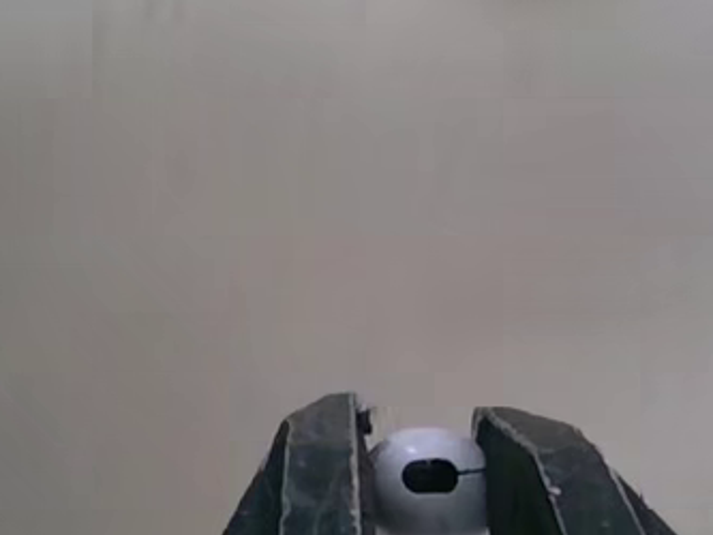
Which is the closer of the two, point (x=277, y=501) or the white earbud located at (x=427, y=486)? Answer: Point (x=277, y=501).
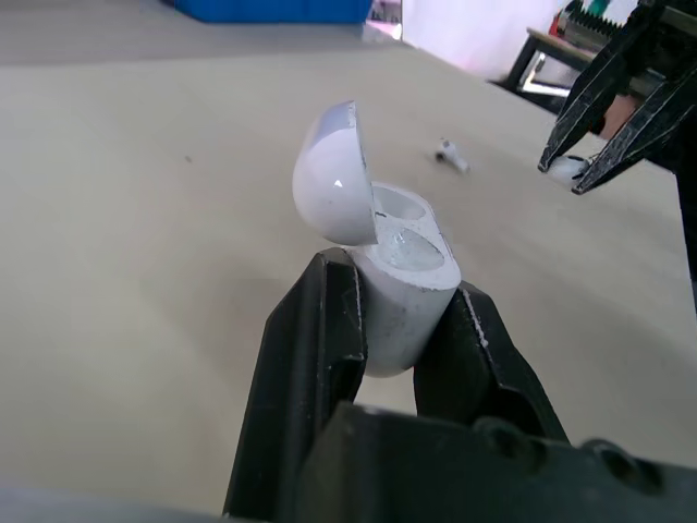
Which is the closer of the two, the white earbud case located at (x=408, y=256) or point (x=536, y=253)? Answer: The white earbud case located at (x=408, y=256).
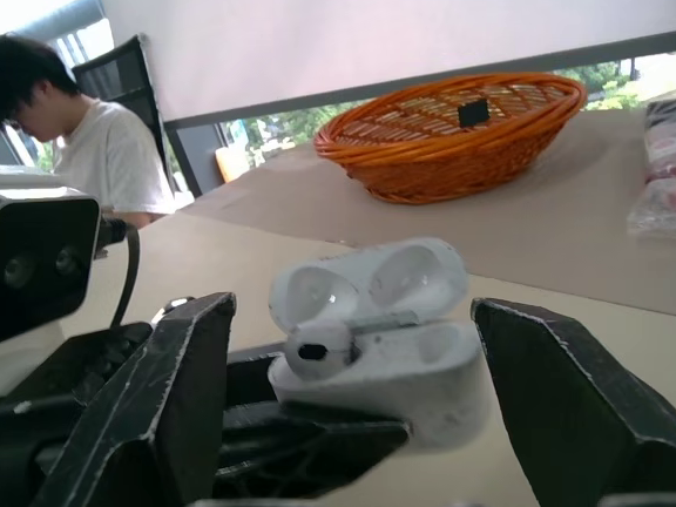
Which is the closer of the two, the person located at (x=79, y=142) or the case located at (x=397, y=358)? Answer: The case.
